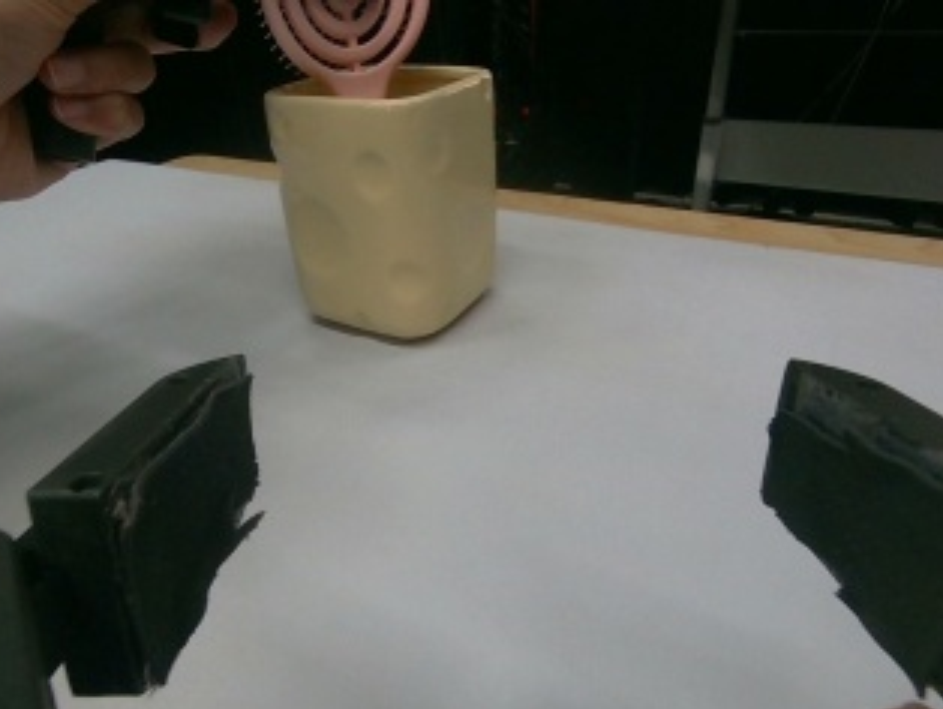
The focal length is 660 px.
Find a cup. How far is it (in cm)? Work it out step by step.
Pixel: (388, 163)
Endpoints: (379, 101), (413, 339)
Span in the image = sqrt((413 - 379)^2 + (339 - 101)^2) = 240 px
Physical span ≈ 10.3 cm
Depth = focal length * physical span / span in the image = 660 * 10.3 / 240 = 28.3 cm
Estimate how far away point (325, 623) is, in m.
0.185
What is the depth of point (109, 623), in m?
0.066
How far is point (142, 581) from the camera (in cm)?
6.7
